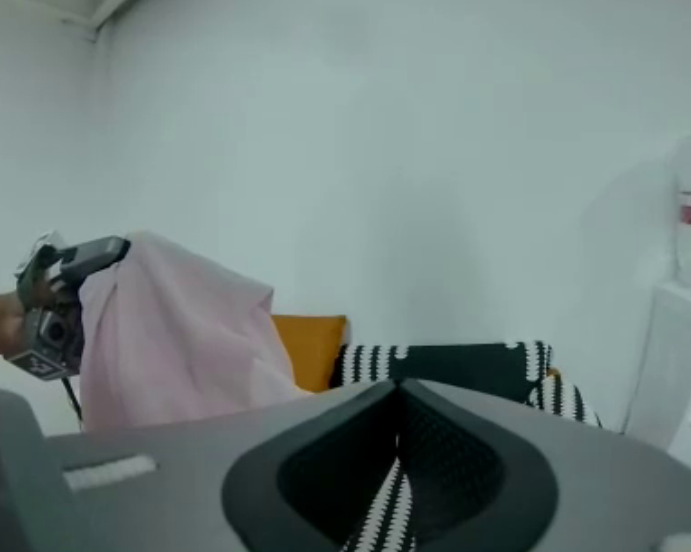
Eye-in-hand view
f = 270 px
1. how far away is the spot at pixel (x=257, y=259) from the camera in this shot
about 1.26 meters
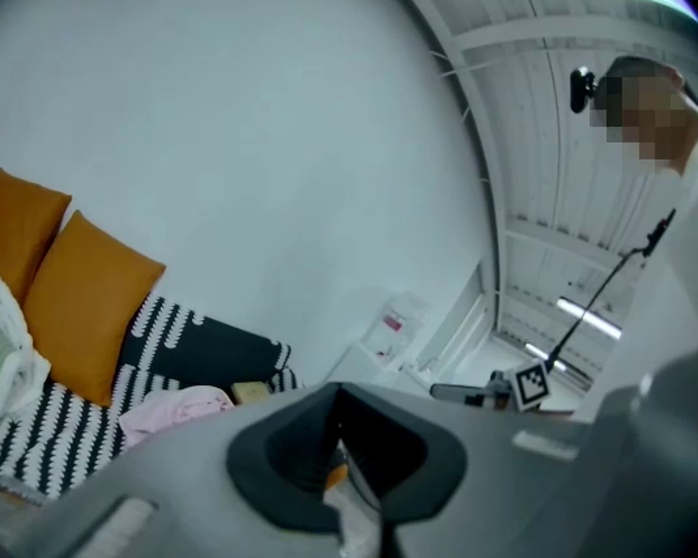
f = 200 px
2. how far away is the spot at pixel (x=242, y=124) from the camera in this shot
about 0.64 meters
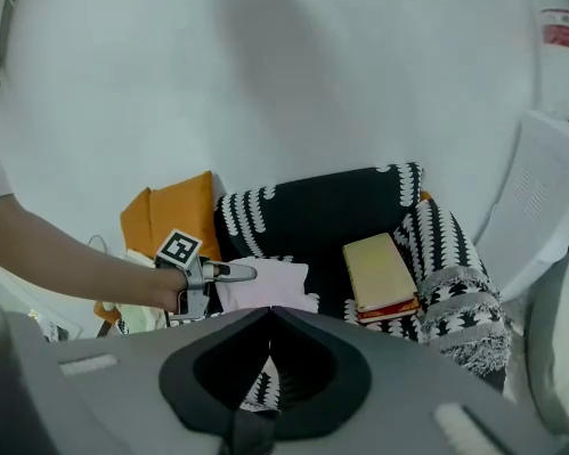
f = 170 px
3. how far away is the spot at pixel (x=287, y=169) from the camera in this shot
about 0.61 meters
